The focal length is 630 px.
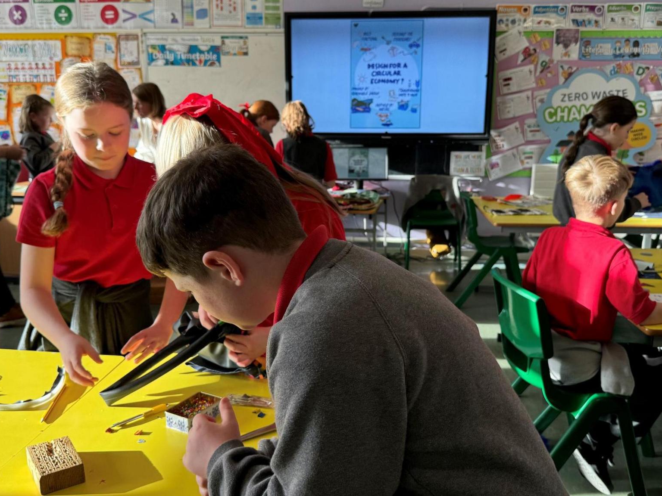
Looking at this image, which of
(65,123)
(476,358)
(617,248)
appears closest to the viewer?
(476,358)

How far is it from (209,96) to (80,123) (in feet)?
1.17

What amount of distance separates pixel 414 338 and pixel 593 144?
270 cm

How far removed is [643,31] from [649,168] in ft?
9.55

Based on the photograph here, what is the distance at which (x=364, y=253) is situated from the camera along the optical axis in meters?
0.80

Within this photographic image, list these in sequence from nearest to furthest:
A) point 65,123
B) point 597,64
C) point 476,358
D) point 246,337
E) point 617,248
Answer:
point 476,358 < point 246,337 < point 65,123 < point 617,248 < point 597,64

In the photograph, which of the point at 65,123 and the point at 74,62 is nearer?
the point at 65,123

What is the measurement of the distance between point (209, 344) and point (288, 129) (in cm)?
357

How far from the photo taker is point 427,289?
2.61ft

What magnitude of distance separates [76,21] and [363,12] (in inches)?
106

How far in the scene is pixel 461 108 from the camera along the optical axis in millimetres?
5740

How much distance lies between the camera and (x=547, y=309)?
208 cm

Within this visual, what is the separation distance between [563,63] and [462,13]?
3.35 ft

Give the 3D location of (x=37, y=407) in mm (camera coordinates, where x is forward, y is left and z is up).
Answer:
(1293, 602, -328)

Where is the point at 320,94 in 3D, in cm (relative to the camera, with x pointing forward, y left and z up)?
(585, 10, 144)

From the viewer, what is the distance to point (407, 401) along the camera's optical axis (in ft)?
2.30

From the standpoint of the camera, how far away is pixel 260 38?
5.79m

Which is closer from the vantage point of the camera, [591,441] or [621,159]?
[591,441]

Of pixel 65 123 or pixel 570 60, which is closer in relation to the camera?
pixel 65 123

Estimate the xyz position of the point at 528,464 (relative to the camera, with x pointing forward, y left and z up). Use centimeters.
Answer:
(76, -24, -26)

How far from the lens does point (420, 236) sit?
20.0ft

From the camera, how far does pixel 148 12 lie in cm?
582

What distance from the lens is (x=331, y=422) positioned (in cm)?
67
